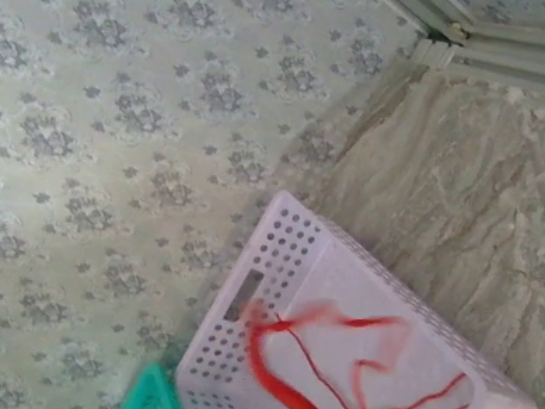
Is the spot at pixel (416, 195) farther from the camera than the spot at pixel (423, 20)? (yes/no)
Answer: No
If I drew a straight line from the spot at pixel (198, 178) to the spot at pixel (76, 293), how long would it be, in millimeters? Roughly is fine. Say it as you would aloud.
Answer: One hundred eighty-one millimetres
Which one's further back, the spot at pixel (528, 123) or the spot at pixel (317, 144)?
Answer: The spot at pixel (317, 144)
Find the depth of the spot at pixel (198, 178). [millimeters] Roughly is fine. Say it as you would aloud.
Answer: Six hundred fourteen millimetres
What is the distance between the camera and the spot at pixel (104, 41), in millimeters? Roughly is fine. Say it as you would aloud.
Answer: Five hundred thirty-six millimetres
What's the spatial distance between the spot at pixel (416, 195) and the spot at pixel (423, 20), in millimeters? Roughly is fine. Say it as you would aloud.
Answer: Two hundred twenty-six millimetres
